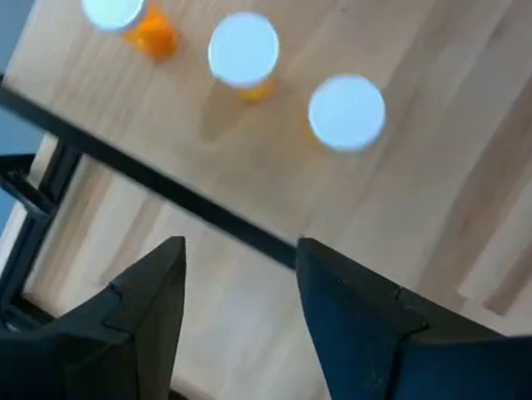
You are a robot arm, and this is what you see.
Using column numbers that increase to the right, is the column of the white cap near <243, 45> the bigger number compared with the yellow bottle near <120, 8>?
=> yes
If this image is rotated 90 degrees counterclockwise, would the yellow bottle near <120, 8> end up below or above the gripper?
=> below
